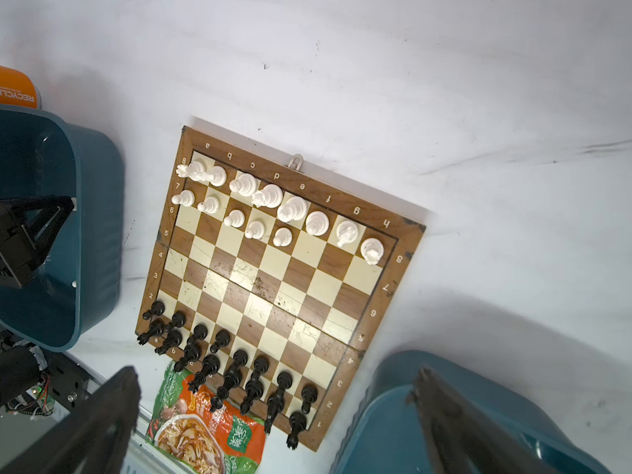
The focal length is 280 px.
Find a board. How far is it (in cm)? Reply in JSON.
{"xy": [299, 299], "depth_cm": 26.7}
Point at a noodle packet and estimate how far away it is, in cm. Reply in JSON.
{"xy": [215, 441], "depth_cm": 33.0}
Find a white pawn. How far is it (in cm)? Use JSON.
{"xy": [185, 198], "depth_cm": 28.2}
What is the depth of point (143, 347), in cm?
36.2
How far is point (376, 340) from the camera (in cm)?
26.5
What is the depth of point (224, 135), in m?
0.285
